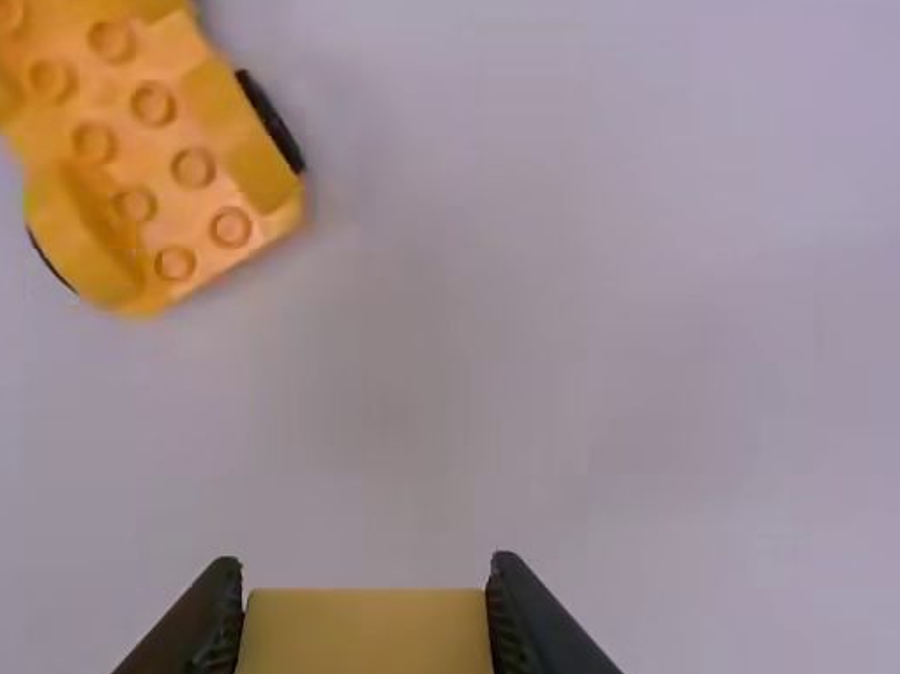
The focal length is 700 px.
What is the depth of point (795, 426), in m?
0.189
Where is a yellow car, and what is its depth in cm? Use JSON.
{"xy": [50, 25], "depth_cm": 14.8}
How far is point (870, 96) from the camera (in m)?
0.172
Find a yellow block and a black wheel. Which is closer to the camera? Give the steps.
Yellow block: at (345, 673), depth ≈ 8.3 cm
Black wheel: at (297, 156), depth ≈ 16.5 cm
Depths: 8.3 < 16.5
Closer to the camera: yellow block
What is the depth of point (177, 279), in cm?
15.8
